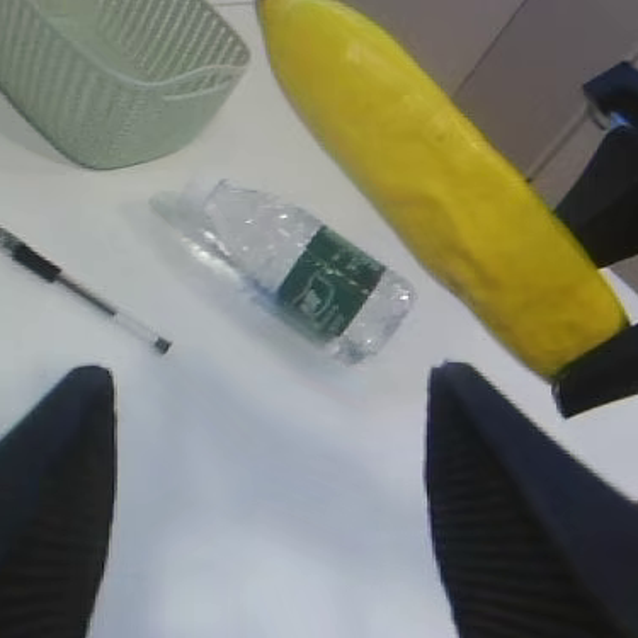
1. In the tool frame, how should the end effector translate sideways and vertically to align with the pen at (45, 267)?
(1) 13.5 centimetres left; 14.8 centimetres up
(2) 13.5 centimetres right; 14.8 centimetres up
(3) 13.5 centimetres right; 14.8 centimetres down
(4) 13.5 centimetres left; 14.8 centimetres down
(4)
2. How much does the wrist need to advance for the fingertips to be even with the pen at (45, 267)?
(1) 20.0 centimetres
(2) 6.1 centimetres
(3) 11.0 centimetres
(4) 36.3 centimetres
(4)
